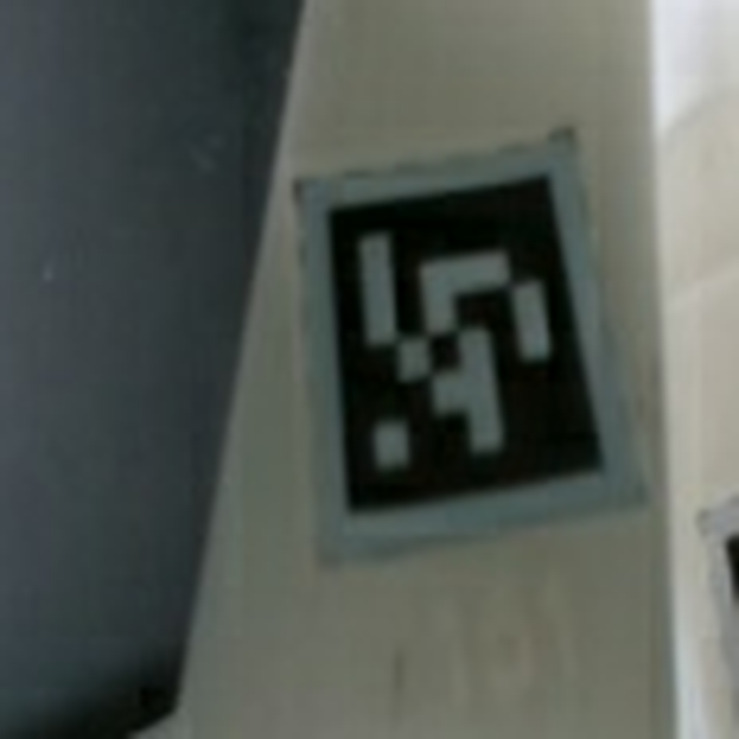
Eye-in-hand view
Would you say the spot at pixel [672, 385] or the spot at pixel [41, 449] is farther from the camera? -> The spot at pixel [41, 449]
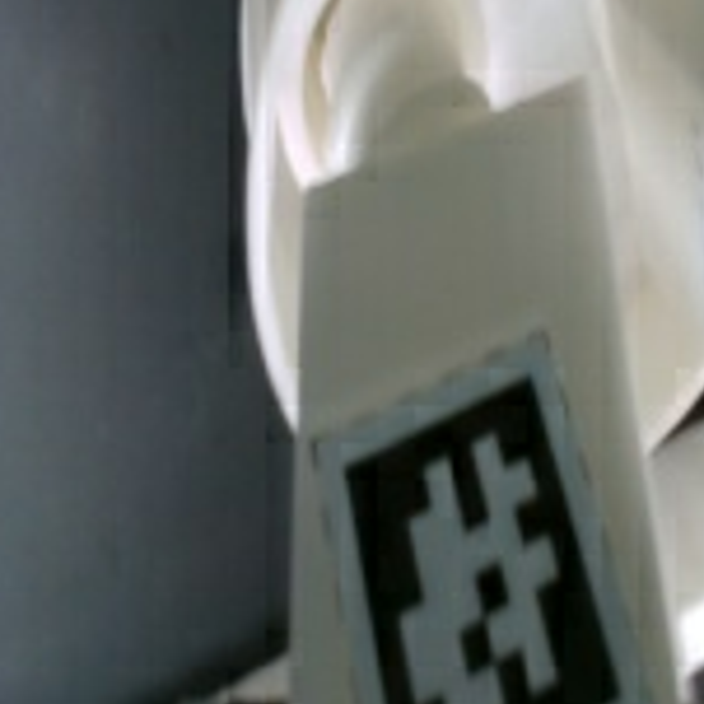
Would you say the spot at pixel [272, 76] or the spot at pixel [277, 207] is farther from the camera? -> The spot at pixel [277, 207]
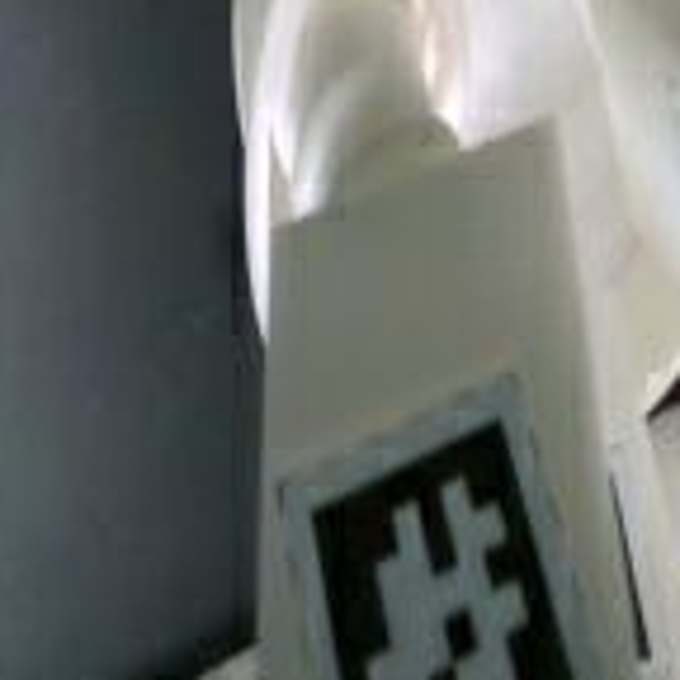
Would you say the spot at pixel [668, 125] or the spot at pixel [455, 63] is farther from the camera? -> The spot at pixel [455, 63]
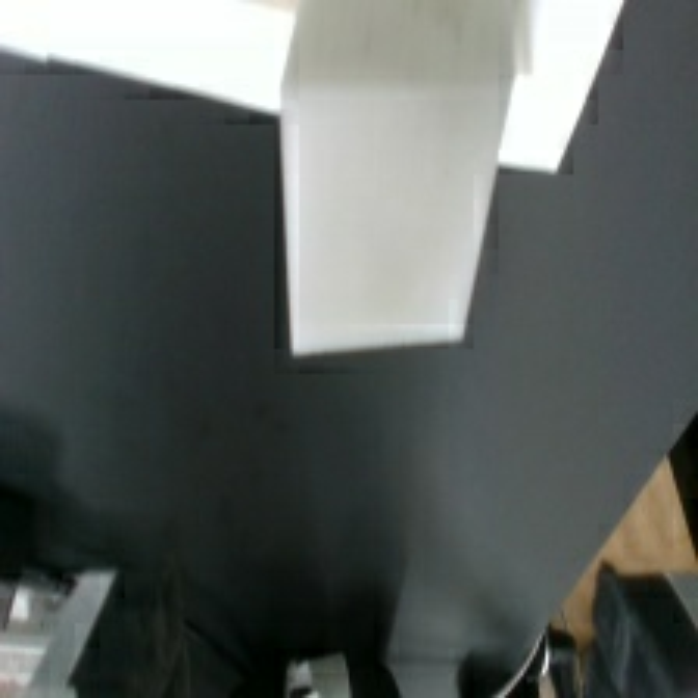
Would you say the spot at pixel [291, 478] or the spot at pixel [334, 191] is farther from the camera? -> The spot at pixel [291, 478]
